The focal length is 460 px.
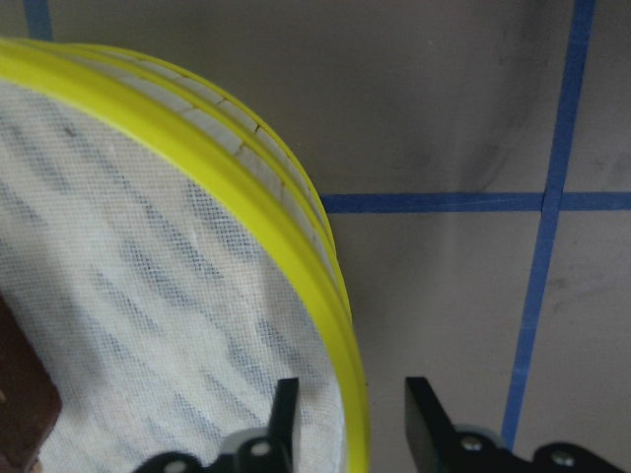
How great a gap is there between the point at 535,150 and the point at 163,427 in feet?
0.709

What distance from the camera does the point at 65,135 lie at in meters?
0.170

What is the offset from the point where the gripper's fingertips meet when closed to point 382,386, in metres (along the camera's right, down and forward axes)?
(0.026, 0.029, 0.106)

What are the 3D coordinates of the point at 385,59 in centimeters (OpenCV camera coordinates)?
(3.1, -8.1, 20.8)

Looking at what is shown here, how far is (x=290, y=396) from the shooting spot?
0.466ft

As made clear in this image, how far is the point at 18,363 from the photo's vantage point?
7.09 inches

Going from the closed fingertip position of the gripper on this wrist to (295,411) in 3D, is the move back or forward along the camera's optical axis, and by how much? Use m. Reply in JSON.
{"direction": "back", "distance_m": 0.026}

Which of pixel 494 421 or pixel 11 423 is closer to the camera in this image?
pixel 11 423

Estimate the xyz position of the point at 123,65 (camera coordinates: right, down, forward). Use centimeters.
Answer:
(-5.2, -4.6, 12.2)

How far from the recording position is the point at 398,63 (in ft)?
0.686

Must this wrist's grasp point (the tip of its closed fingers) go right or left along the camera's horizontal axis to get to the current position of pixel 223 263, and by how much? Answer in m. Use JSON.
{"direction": "left", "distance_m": 0.046}

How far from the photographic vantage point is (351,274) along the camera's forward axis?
242 mm

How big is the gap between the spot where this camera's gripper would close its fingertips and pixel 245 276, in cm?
5.8

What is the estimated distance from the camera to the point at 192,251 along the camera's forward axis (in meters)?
0.164

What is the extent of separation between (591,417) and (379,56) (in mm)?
253

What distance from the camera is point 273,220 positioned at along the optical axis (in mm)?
112

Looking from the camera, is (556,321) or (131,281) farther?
(556,321)

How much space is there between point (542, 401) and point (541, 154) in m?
0.152

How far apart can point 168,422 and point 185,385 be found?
0.066 ft

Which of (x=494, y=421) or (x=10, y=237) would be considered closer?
(x=10, y=237)

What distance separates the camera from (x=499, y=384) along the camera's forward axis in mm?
271

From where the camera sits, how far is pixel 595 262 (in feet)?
0.817

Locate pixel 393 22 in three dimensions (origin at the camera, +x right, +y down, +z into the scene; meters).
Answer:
(0.034, -0.096, 0.203)

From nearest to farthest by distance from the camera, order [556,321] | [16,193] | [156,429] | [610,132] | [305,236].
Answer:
[305,236], [16,193], [156,429], [610,132], [556,321]

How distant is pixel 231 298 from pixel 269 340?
0.022 meters

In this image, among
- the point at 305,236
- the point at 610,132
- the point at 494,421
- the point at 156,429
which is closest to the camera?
the point at 305,236

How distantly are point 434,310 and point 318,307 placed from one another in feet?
0.479
